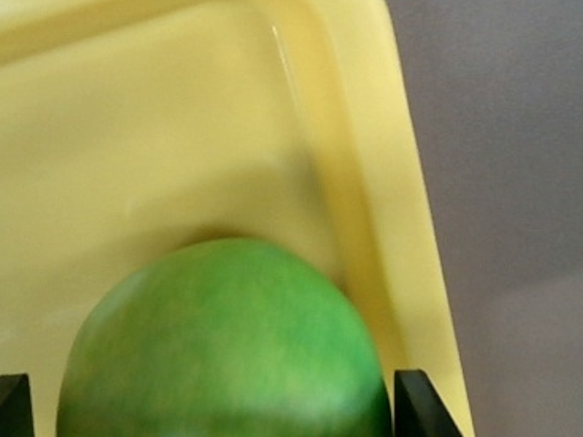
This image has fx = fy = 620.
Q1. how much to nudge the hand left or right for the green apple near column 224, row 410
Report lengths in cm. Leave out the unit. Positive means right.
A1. 0.4

